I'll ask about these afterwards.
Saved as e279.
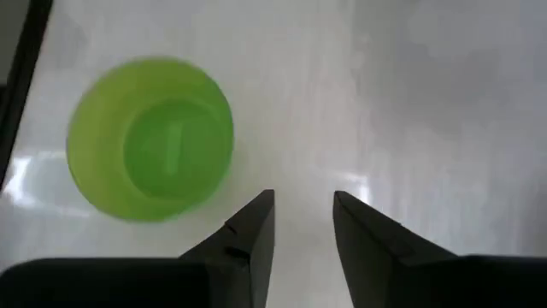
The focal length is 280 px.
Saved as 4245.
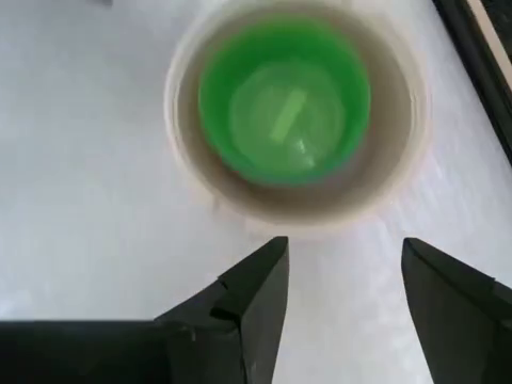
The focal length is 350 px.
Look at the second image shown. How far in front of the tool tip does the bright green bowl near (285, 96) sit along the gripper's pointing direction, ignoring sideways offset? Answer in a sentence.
I'd say 18.7 centimetres.
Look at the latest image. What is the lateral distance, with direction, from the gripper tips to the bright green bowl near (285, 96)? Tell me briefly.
2.8 centimetres to the left, more or less.
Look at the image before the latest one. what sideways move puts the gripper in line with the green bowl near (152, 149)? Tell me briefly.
Looks like 11.8 centimetres to the left.
